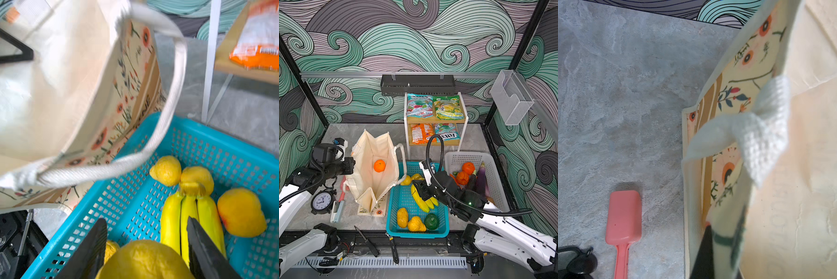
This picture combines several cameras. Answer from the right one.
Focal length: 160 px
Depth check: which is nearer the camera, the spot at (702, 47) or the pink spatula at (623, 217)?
the pink spatula at (623, 217)

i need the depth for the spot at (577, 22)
40.1 centimeters

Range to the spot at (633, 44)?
40.5 centimeters

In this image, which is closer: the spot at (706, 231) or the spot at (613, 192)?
the spot at (706, 231)

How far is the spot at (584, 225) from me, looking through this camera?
27.7 centimeters

